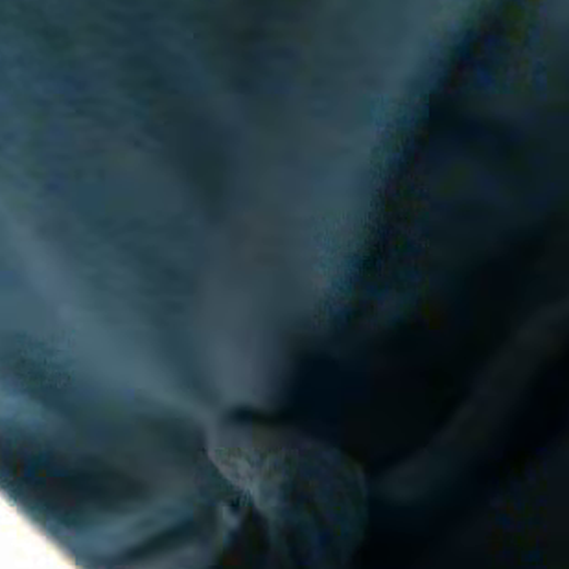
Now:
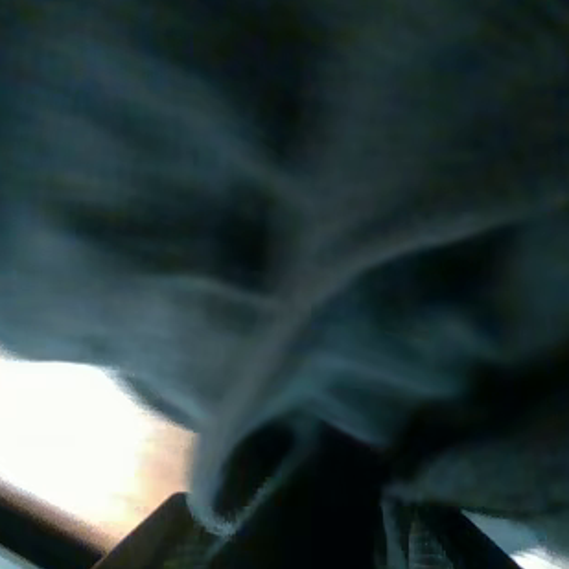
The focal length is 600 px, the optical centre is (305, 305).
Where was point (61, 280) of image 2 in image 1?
[90, 407]
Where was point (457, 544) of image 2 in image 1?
on the gripper
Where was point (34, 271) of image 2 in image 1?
[59, 402]
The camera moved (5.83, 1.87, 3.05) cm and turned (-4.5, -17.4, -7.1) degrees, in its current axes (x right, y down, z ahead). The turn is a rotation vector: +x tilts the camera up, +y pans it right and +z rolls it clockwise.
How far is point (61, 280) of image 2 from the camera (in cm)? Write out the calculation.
Match in image 1: (90, 407)
Lens distortion: small
With the camera's turn undone = (90, 407) rotated by (4.5, 17.4, 7.1) degrees = (274, 340)
Shift in x = 274 − 61 = 213 px
Pixels from centre = 274 − 305 = -31 px
Depth = (focal length × move right − pixels from centre × move ahead) ÷ shift = (600 × 5.83 − (-31) × 3.05) ÷ 213 = (3498 − (-94.55)) ÷ 213 = 3592.55 ÷ 213 = 16.9 cm
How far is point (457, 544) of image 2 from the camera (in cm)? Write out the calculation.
Match in image 1: it moves with the camera, so can't triangulate
Depth ≈ 7.5 cm
